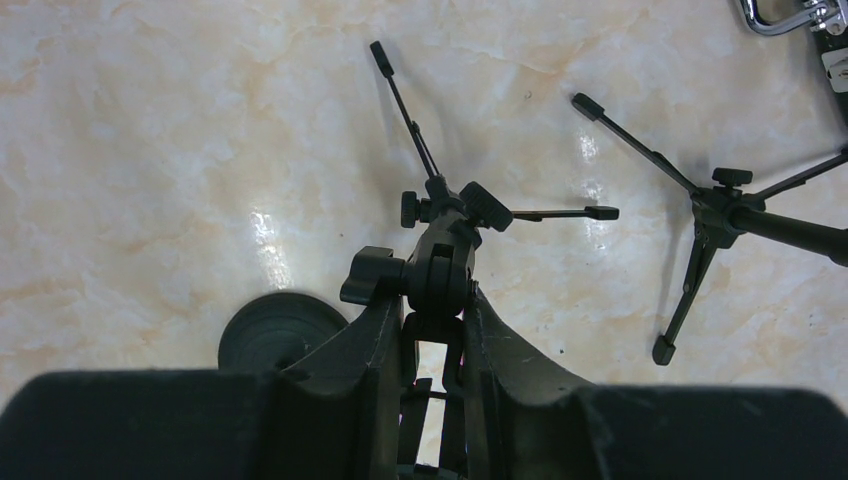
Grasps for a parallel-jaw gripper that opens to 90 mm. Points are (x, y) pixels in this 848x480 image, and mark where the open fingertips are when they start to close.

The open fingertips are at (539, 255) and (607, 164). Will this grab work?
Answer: No

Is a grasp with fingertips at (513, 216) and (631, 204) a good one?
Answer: Yes

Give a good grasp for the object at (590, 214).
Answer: [[517, 215], [628, 206]]

